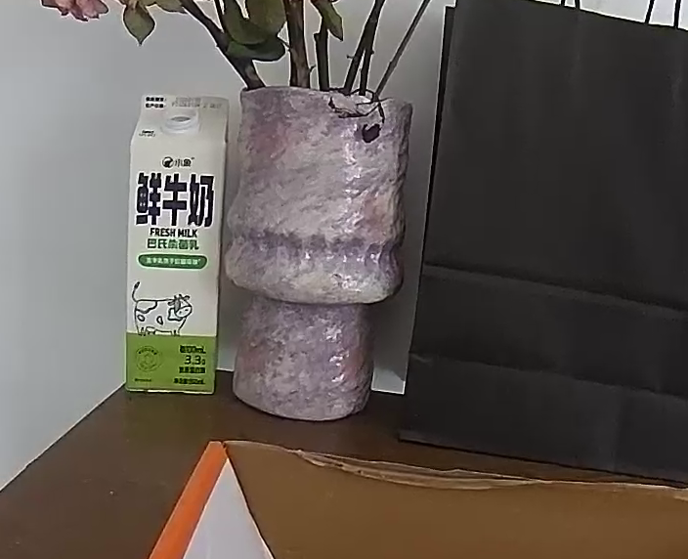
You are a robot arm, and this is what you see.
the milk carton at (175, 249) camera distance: 548 mm
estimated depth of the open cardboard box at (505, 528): 328 mm
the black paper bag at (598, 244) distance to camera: 493 mm
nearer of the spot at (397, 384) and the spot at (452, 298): the spot at (452, 298)
